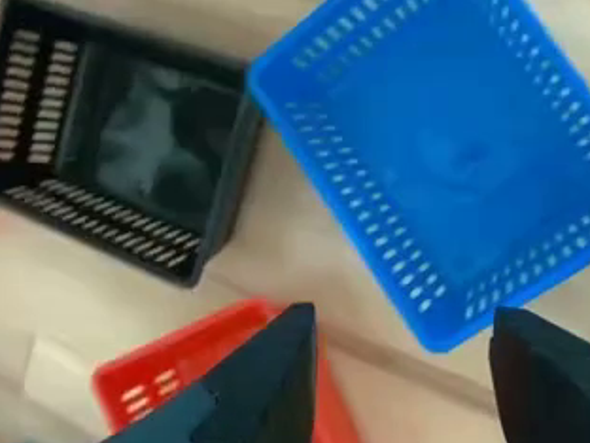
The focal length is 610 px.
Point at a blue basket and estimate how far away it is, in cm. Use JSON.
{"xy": [452, 150], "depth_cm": 31.4}
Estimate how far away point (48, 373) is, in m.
0.403
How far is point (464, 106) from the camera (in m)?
0.311
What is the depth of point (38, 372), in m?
0.405
